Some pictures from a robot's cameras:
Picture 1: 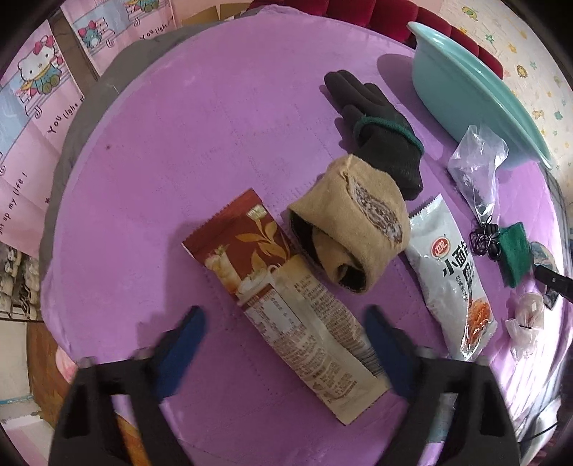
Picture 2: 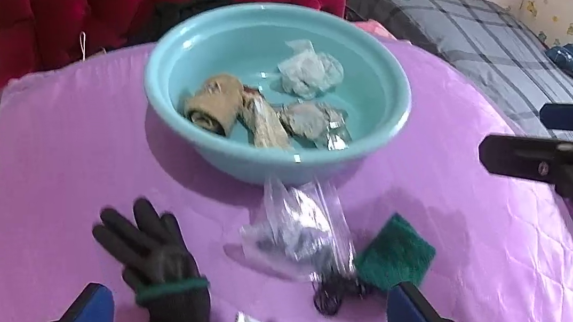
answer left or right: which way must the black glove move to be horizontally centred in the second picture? Right.
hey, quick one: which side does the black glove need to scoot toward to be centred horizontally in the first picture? Left.
